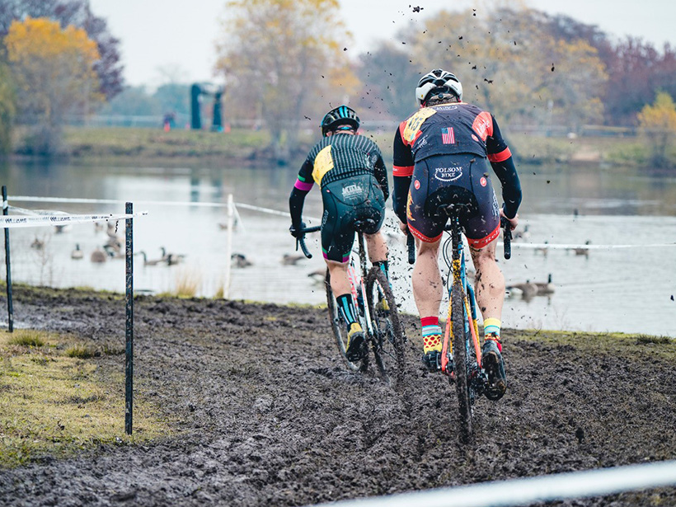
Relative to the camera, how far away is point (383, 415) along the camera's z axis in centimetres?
631

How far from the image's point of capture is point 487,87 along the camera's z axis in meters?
62.7

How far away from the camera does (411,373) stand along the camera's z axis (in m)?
7.79

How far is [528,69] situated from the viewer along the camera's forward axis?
226 ft

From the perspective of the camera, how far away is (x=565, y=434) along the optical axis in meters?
5.72

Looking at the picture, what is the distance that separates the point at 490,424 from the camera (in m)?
5.97

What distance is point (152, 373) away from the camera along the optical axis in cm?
773

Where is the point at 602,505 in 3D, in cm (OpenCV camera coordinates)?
(127, 121, 446)

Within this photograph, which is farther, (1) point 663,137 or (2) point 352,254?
(1) point 663,137

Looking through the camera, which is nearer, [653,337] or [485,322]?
[485,322]

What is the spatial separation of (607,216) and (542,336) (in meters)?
27.1

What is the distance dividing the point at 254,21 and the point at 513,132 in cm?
2149

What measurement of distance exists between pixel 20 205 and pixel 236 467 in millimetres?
25031

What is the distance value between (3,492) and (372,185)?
12.9ft

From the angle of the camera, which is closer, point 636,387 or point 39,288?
point 636,387

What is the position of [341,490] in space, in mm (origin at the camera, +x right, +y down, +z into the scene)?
(19, 1240, 4817)

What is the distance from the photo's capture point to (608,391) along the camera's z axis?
691 centimetres

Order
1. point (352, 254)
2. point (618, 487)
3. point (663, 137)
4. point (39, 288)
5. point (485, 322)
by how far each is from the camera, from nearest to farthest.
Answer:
point (618, 487) → point (485, 322) → point (352, 254) → point (39, 288) → point (663, 137)

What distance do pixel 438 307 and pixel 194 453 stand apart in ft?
6.55

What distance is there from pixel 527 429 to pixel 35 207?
27.3 m

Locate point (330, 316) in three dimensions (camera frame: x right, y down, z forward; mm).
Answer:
(-70, 562, 8273)

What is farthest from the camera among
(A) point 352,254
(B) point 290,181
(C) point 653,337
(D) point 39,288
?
(B) point 290,181

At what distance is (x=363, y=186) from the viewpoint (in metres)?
7.51
